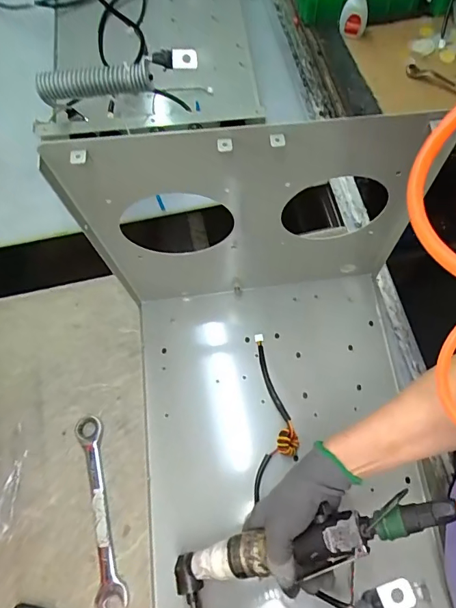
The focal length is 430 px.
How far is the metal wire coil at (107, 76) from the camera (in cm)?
54.6
